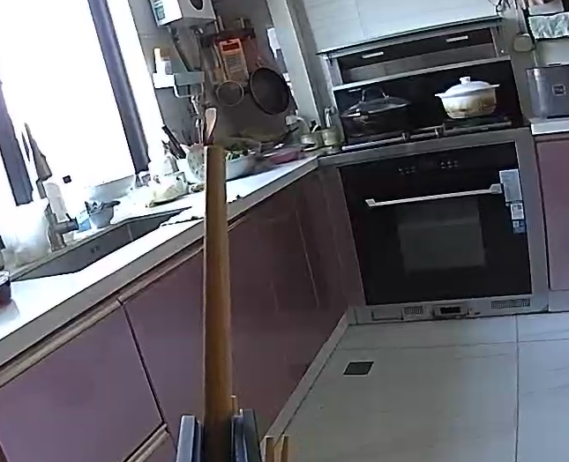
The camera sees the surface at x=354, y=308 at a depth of 2.41 metres.
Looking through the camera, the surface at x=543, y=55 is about 2.24 metres away.
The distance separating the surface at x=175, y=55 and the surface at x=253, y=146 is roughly 0.56 metres.
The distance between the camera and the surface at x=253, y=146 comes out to 2.55 metres.
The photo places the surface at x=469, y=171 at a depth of 2.06 metres.
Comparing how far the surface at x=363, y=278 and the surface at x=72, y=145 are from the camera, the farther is the surface at x=363, y=278.
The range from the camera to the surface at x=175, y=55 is 2.34 metres.
